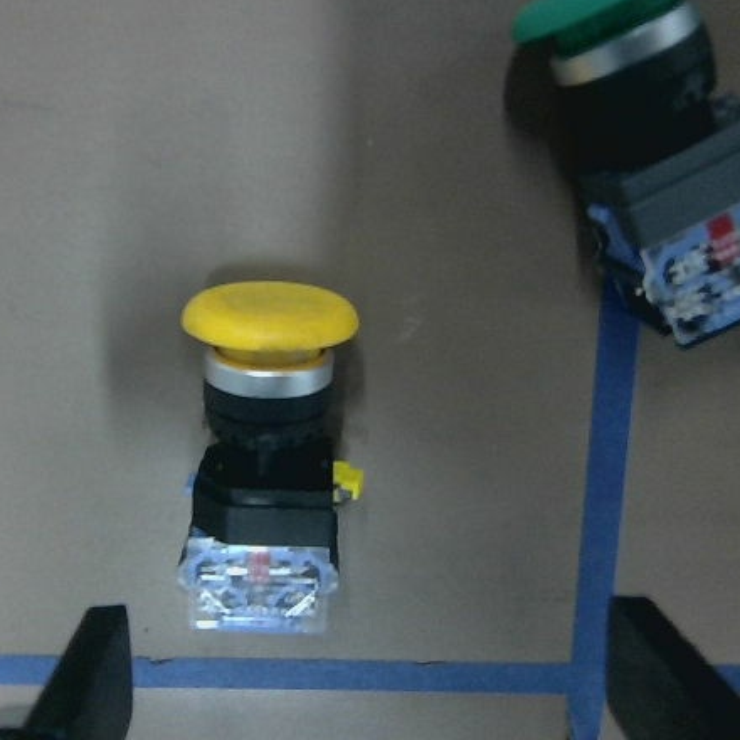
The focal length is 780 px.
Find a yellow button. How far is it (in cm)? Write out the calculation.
Location: (268, 320)
Edge pixels: (182, 322), (357, 322)
Span in the image = 357 - 182 = 175 px
Physical span ≈ 3.8 cm
Depth = focal length * physical span / span in the image = 780 * 3.8 / 175 = 16.9 cm
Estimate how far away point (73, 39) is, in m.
0.18
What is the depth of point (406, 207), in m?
0.19
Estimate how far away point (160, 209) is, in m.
0.19
